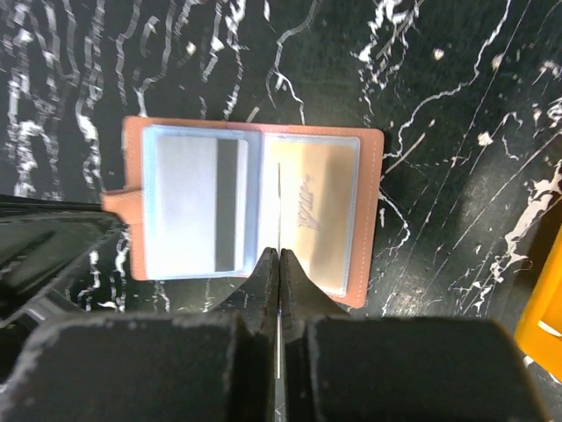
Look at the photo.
Would the card holder seen at [297, 191] remain out ahead of the end effector after it moves 0.03 metres forward? Write 1 for yes and 0 for no.
1
In the left-right direction, how far is the card holder seen at [297, 191] from the fingers? Answer in a sentence.
The off-center distance of the card holder seen at [297, 191] from the gripper centerline is 0.010 metres right.
